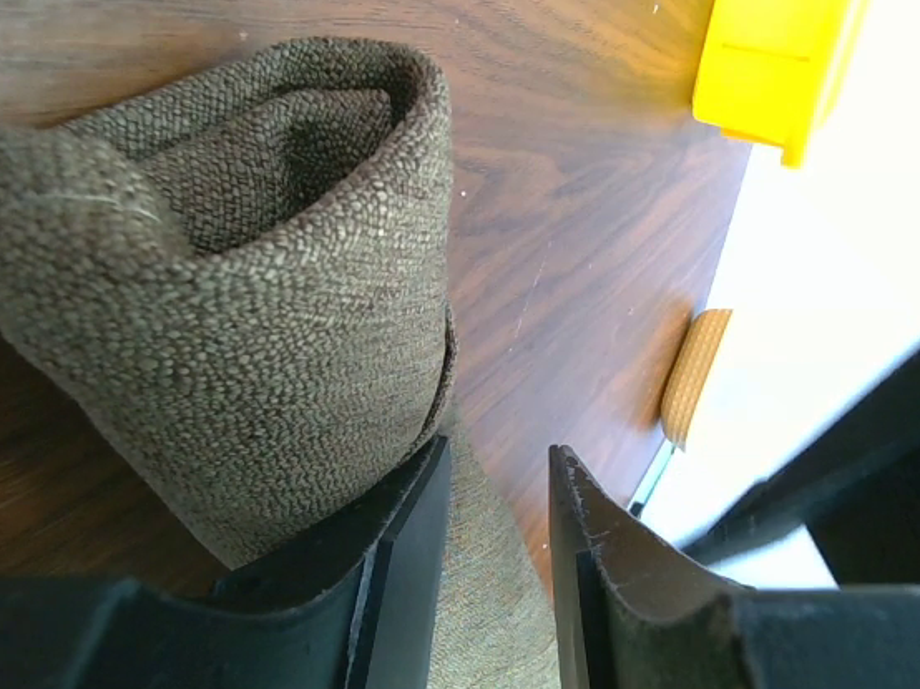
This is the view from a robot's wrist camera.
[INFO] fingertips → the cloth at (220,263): 9.1 centimeters.
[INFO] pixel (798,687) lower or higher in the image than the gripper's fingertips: Lower.
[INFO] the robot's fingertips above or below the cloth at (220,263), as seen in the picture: Below.
